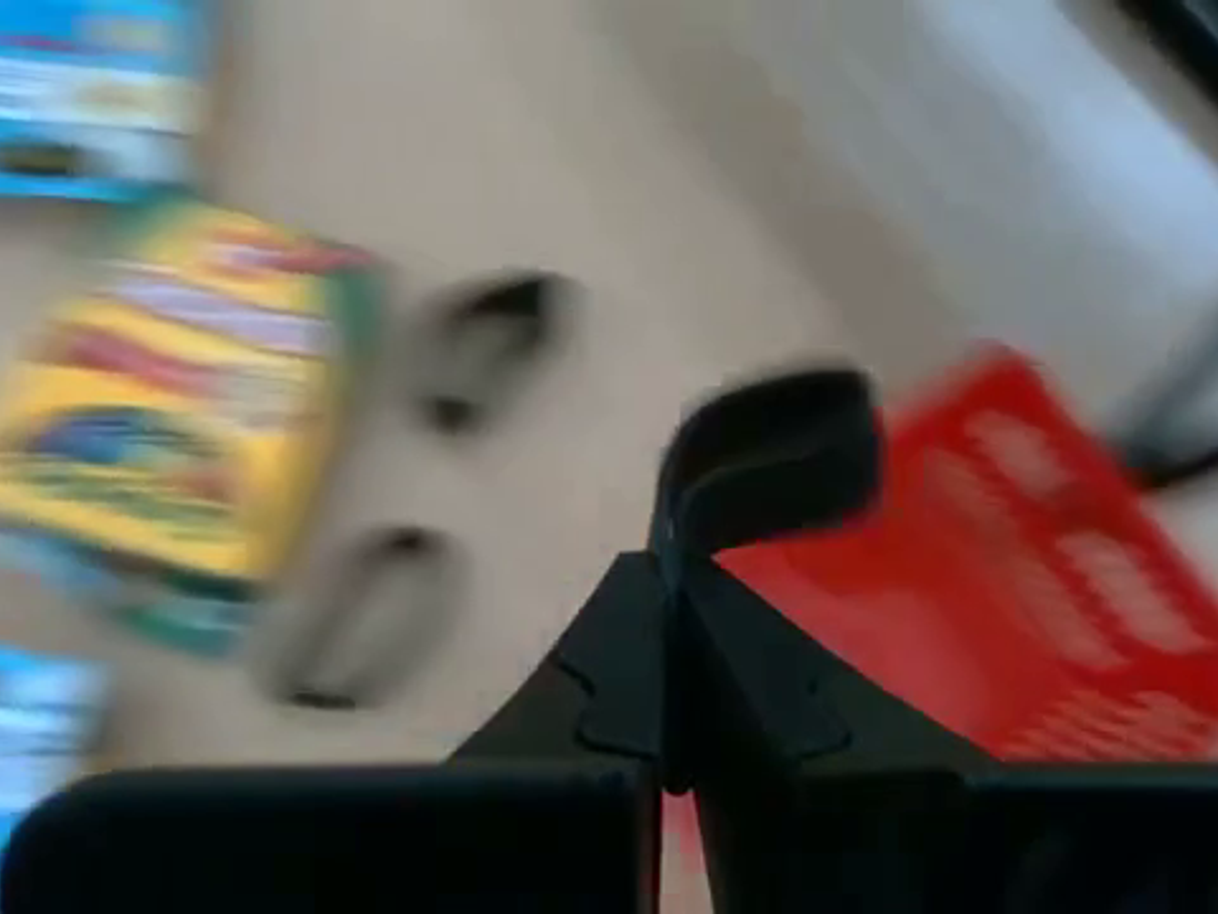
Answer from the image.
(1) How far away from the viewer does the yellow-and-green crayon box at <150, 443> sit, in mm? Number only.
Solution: 202
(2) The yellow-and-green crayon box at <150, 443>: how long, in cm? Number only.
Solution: 11.1
